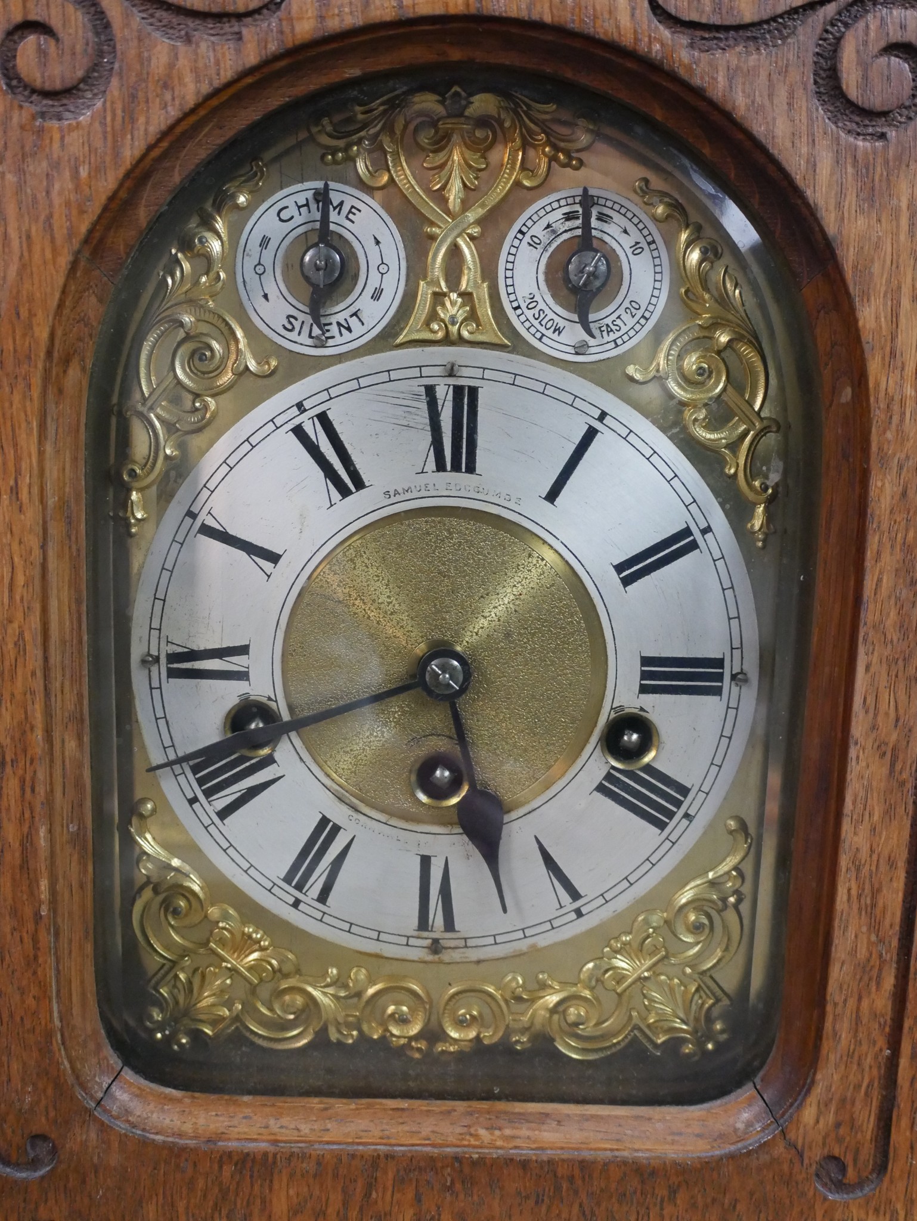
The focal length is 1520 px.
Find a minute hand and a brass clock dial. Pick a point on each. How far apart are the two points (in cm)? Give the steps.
Minute hand: at (278, 728), depth ≈ 40.4 cm
Brass clock dial: at (449, 608), depth ≈ 40.8 cm
Offset in the image plane ≈ 5.6 cm
Depth offset = 40.8 - 40.4 = 0.4 cm
Distance = √(offset in the image plane² + depth offset²) = √(5.6² + 0.4²) = 5.6 cm
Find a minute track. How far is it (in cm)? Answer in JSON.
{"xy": [517, 496], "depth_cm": 40.5}
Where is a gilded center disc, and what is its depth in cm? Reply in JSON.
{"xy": [467, 616], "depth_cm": 40.8}
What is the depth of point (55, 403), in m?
0.389
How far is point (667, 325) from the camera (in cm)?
40.0
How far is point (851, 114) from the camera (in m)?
0.374
